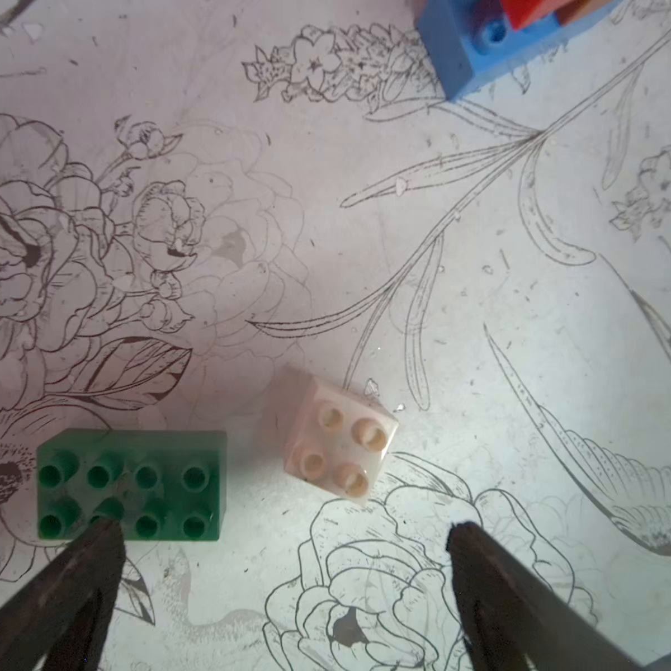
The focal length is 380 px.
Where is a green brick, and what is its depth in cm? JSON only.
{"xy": [129, 485], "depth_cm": 13.0}
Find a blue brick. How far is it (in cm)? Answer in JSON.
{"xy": [467, 52], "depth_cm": 12.7}
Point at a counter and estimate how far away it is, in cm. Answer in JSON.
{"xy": [524, 348], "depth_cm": 15.2}
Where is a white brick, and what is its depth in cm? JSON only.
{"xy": [338, 442], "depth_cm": 13.2}
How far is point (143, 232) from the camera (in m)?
0.15
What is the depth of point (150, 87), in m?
0.14
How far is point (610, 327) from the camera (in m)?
0.15
